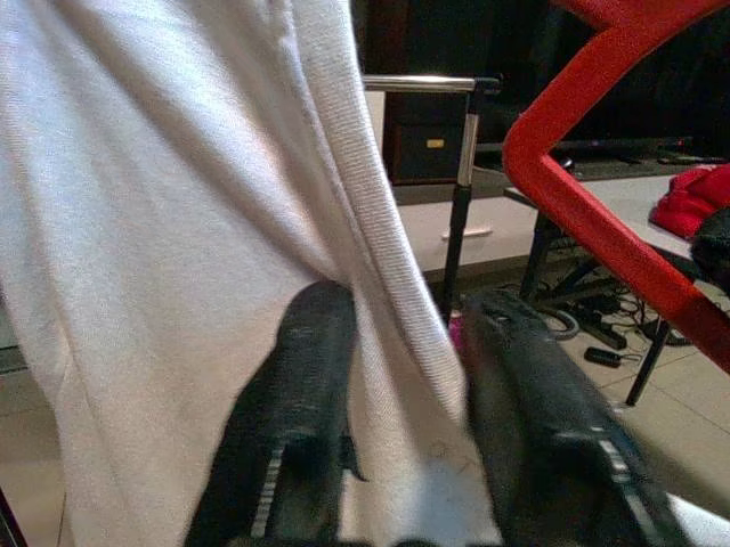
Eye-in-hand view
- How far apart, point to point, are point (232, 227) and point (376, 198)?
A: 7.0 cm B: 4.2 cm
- B
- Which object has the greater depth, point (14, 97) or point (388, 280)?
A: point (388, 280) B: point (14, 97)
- B
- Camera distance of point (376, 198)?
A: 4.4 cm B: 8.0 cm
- B
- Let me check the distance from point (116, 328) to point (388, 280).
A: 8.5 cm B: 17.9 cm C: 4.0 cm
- A
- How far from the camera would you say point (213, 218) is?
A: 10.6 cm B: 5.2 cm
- A
